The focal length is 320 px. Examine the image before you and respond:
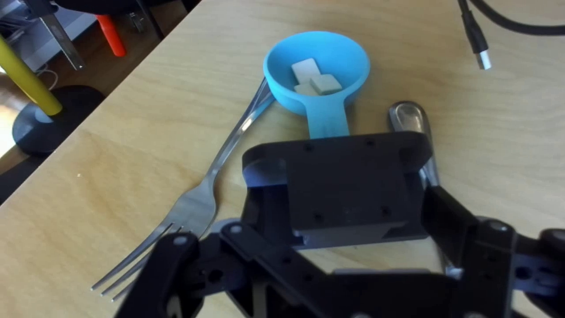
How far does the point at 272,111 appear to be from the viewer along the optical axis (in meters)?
0.237

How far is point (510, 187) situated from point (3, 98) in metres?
1.794

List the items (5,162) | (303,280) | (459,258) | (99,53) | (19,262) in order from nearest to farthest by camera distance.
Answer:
(303,280), (459,258), (19,262), (5,162), (99,53)

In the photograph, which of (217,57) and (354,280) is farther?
(217,57)

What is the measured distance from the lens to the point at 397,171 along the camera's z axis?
0.466 feet

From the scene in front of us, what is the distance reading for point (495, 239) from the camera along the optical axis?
0.108 metres

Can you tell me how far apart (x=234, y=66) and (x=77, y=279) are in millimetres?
183

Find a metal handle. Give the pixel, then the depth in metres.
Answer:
(410,117), 0.220 metres

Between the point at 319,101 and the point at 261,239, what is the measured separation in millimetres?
116

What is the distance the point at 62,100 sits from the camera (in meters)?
1.265

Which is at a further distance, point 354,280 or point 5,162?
point 5,162

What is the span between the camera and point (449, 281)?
9.3cm

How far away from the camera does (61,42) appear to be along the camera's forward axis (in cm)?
51.6

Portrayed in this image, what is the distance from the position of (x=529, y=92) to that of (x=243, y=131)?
207 mm

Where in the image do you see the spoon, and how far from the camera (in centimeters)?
(326,106), 20.1 centimeters

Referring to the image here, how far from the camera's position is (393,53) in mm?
267

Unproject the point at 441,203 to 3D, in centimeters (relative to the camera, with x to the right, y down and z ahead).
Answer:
(6.8, 1.8, 14.2)

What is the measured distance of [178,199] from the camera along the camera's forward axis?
0.197 m

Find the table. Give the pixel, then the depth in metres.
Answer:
(498,155), 0.206 metres

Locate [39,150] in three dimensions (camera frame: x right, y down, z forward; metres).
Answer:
(-0.861, -0.038, 1.137)

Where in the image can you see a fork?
(196, 208)

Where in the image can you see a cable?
(476, 39)
